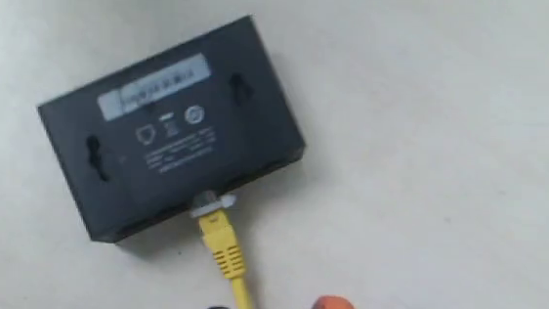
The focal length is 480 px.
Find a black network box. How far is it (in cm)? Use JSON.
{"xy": [194, 119], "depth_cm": 17.5}
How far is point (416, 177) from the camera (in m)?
0.196
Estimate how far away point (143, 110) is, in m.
0.176
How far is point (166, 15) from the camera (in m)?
0.203
